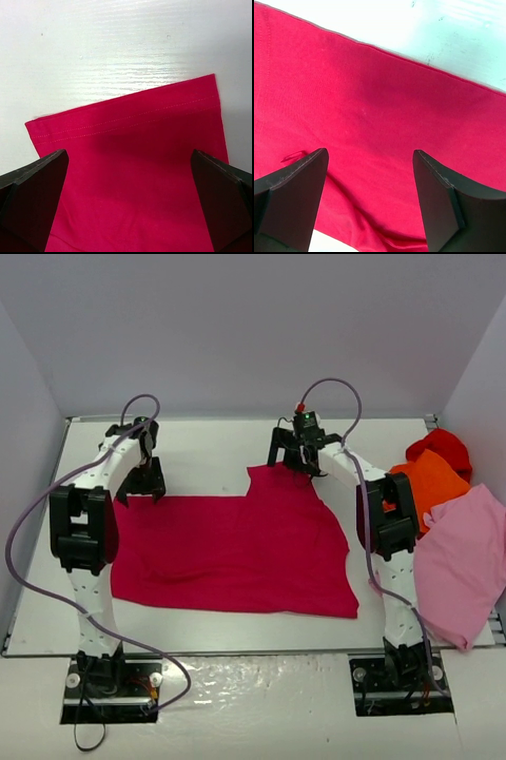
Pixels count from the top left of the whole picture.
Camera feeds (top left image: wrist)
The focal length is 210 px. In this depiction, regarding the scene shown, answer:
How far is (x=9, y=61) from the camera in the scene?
0.193 meters

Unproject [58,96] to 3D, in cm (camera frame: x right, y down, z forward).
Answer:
(-6.0, -2.6, 18.4)

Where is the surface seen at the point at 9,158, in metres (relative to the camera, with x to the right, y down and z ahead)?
(-0.122, 0.034, 0.217)

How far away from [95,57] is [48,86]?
2.07 inches

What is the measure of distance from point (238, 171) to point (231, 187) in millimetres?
12

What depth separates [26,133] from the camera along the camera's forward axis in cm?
20.3

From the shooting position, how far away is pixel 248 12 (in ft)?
0.426

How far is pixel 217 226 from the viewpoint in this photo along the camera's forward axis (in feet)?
0.339

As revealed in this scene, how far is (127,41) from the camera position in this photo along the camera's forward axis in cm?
15.6

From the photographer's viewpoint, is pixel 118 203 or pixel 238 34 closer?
pixel 238 34

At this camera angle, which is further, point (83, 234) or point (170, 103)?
point (83, 234)

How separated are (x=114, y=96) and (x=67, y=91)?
0.044m

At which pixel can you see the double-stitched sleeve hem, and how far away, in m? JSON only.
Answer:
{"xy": [129, 112], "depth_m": 0.165}

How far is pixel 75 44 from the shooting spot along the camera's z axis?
0.170 m

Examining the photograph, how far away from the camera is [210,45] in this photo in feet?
0.459

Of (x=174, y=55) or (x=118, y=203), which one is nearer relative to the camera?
(x=174, y=55)

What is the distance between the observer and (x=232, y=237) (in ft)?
0.288

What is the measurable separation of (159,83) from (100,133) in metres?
0.065
